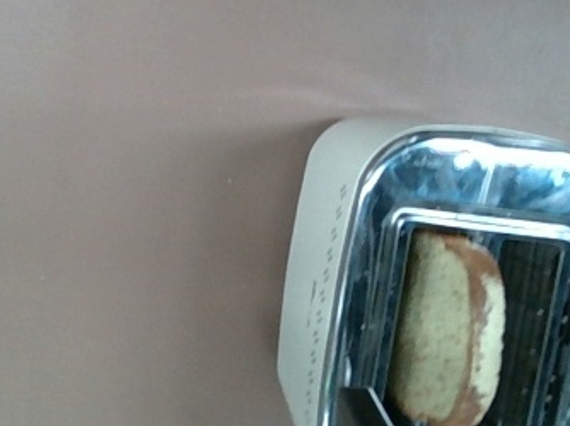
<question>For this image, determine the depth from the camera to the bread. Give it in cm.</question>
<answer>34.6 cm</answer>
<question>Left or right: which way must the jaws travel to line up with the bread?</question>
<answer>right</answer>
